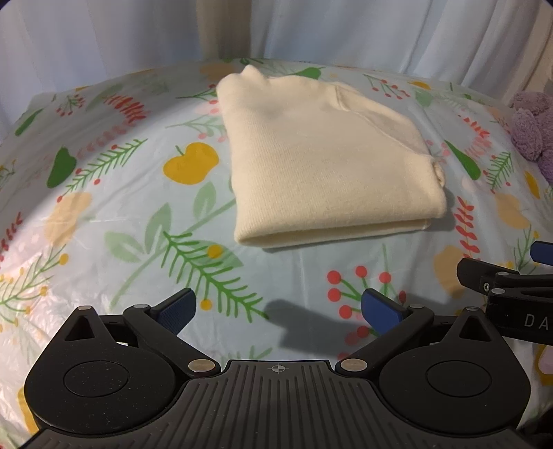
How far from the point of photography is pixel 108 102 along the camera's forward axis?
0.339 metres

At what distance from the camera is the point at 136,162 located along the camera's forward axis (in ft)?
0.906

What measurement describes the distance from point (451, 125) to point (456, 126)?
1.2 centimetres

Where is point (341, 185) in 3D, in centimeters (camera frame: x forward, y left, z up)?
(20.3, -5.2, 3.5)

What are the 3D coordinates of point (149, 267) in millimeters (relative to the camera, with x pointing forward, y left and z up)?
(211, 115, -35)

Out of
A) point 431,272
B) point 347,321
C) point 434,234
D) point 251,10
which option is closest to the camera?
point 347,321

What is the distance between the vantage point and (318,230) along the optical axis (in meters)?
0.214

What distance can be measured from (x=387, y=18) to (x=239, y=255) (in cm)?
55.2

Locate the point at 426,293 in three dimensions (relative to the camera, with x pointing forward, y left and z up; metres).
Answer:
(0.208, -0.139, -0.060)

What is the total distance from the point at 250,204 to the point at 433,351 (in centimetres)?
16.6

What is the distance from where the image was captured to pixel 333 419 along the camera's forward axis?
4.2 cm

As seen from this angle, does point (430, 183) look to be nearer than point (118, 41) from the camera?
Yes

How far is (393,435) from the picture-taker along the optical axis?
3.6 centimetres

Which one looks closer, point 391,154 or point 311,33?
point 391,154

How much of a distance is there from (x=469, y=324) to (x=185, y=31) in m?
0.563

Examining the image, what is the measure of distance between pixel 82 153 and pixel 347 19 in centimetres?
53.6

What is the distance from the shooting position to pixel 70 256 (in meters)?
0.207

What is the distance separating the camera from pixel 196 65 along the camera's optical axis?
0.393m

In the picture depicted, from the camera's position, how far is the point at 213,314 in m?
0.194

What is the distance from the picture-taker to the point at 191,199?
251 millimetres

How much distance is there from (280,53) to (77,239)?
0.494m

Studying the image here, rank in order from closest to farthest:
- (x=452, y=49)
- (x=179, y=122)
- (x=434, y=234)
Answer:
(x=434, y=234), (x=179, y=122), (x=452, y=49)

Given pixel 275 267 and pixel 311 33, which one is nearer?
pixel 275 267
